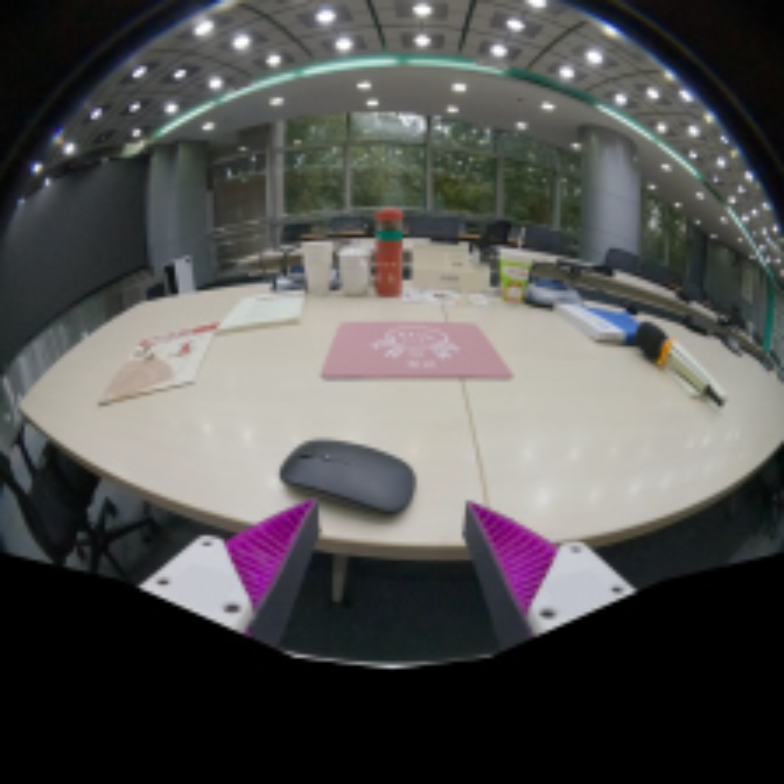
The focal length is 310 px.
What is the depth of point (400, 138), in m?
3.876
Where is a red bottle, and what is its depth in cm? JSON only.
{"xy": [390, 260], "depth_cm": 68.7}
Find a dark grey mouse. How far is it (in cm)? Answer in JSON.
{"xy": [348, 474], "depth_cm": 23.2}
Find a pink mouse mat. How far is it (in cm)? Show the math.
Position in the image: (414, 351)
Edges: (330, 350), (495, 350)
Apparent span = 495 - 330 = 165 px
True span ~ 26.0 cm
Depth = focal length * true span / apparent span = 310 * 26.0 / 165 = 48.8 cm
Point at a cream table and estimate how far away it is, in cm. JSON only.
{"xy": [561, 439], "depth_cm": 29.1}
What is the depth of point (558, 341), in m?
0.528
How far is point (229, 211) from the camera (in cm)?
426.7
